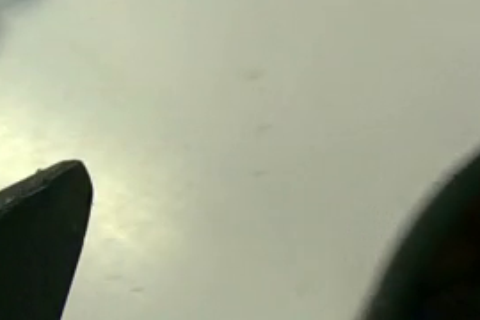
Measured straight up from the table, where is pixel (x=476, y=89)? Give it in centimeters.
Its height is 0.0 cm.
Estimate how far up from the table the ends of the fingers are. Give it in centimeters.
The drop is 28.2 cm.
